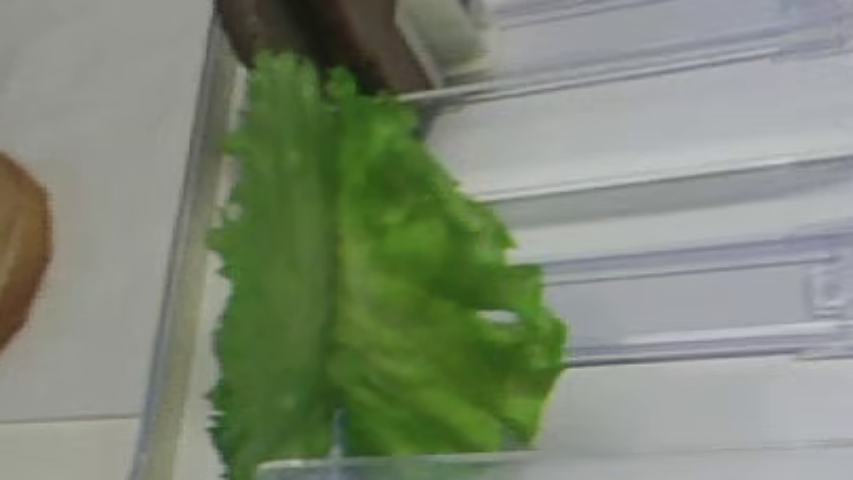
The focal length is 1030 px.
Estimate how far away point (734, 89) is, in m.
0.320
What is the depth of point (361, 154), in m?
0.241
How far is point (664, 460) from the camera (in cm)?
28.4
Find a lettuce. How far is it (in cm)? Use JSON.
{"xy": [382, 329], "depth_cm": 26.5}
